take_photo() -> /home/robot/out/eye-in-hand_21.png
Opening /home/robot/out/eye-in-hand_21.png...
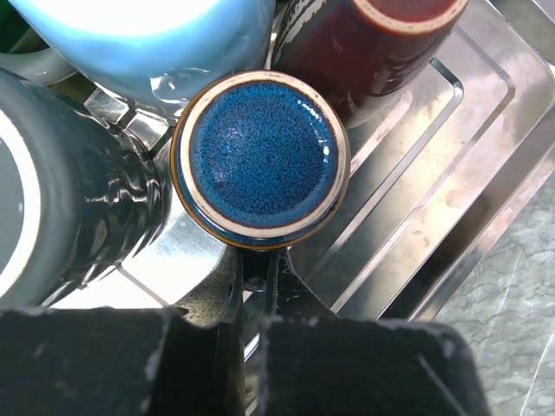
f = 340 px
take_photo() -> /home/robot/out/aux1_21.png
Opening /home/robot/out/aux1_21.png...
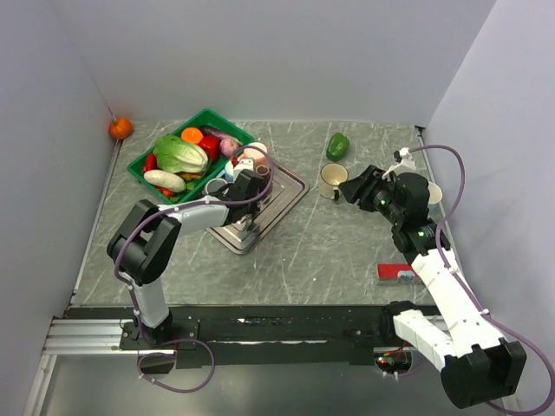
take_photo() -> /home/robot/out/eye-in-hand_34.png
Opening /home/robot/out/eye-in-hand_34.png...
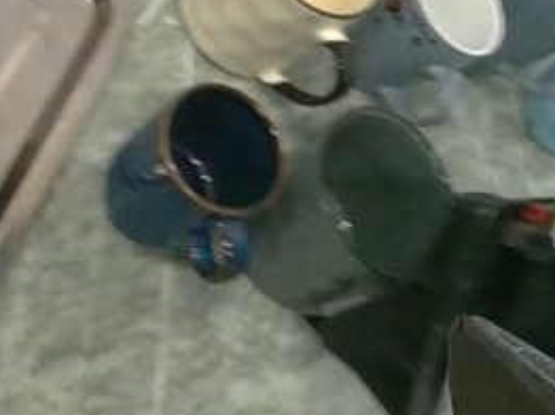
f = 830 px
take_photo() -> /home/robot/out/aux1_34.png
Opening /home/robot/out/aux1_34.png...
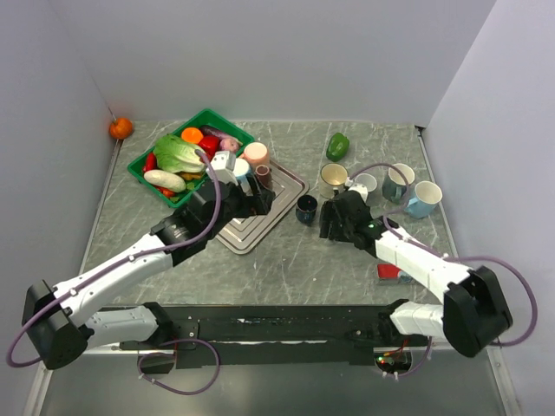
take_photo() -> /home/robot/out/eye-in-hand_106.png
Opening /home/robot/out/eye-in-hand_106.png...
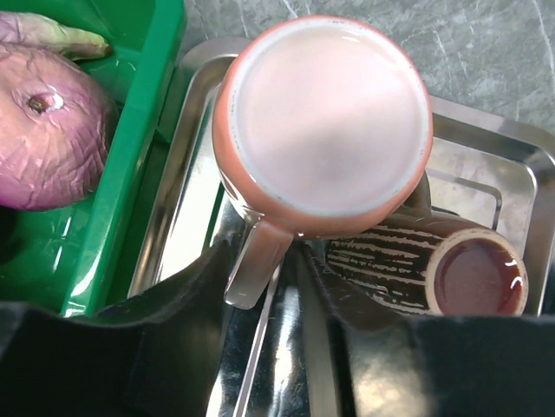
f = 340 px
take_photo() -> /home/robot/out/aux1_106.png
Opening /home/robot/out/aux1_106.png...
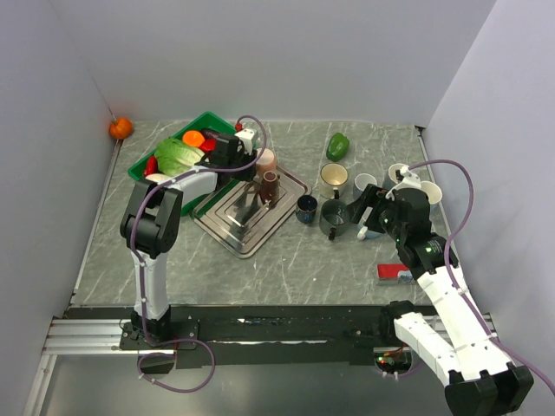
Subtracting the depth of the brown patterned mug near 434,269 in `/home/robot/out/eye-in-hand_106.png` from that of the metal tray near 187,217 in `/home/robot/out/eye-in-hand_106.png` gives eight centimetres.
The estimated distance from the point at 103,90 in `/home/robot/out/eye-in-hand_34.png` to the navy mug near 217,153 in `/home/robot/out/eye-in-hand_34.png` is seven centimetres.
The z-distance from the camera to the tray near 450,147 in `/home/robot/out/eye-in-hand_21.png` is nineteen centimetres.
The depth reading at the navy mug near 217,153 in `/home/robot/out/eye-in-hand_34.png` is forty-one centimetres.
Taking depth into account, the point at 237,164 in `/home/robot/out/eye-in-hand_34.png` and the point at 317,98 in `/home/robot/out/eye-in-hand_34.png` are eight centimetres apart.
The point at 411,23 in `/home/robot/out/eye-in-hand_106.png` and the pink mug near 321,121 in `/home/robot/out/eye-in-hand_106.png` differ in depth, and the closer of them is the pink mug near 321,121 in `/home/robot/out/eye-in-hand_106.png`.
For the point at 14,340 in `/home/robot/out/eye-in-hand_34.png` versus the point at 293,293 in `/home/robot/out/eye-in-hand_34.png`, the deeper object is the point at 293,293 in `/home/robot/out/eye-in-hand_34.png`.
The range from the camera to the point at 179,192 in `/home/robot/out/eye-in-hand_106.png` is twenty centimetres.
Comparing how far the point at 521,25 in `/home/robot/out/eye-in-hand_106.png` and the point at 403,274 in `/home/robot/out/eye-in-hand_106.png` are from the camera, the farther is the point at 521,25 in `/home/robot/out/eye-in-hand_106.png`.
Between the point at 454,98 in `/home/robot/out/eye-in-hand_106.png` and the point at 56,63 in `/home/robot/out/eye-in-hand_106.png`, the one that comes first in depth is the point at 56,63 in `/home/robot/out/eye-in-hand_106.png`.
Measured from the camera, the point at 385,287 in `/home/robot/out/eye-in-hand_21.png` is nineteen centimetres away.
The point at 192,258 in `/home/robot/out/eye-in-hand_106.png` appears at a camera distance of twenty centimetres.
